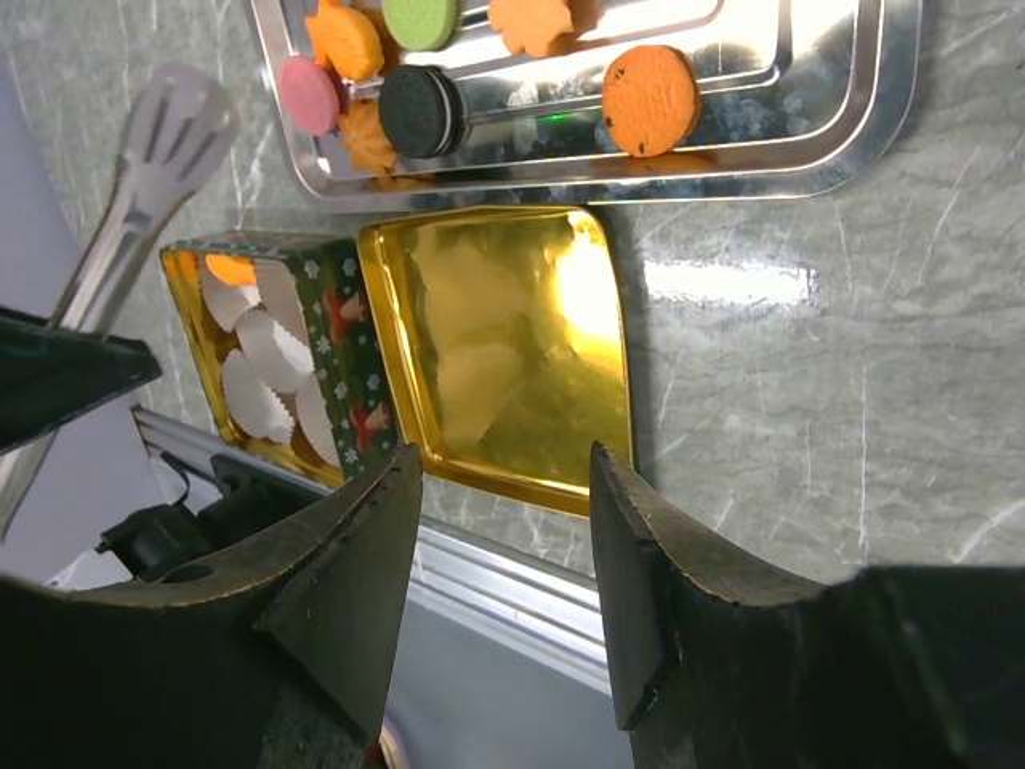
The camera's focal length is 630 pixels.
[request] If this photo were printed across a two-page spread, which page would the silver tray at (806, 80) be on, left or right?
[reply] Right.
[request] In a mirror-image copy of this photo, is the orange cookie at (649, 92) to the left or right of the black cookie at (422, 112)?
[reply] Left.
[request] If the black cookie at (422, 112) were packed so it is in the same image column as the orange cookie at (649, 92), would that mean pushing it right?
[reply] Yes.
